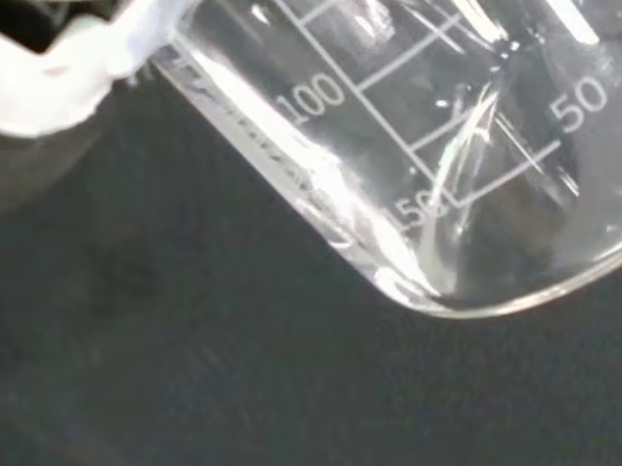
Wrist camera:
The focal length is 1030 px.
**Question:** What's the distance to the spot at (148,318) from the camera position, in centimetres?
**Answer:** About 26.9 centimetres.

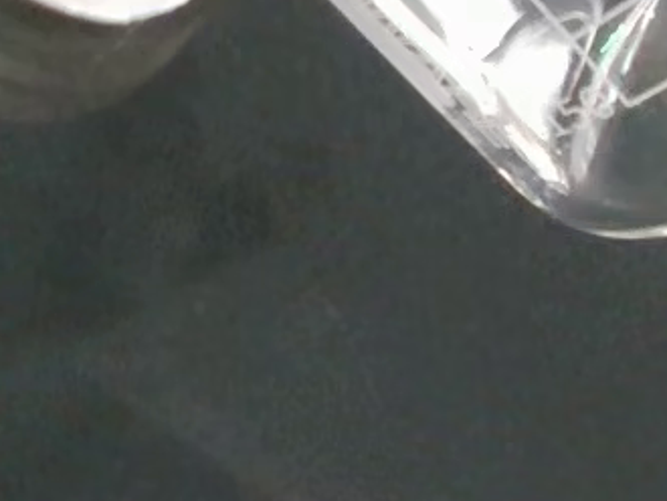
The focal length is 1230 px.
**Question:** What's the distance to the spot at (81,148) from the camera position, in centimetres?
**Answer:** About 26.1 centimetres.

